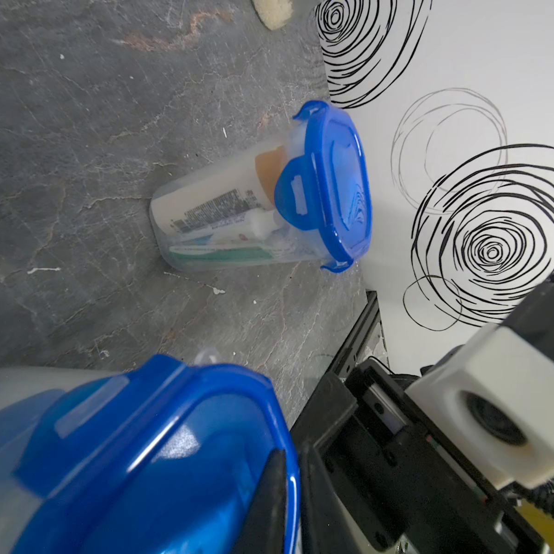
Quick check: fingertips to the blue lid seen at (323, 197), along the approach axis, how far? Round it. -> 9 centimeters.
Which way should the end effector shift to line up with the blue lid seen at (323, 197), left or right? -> Right.
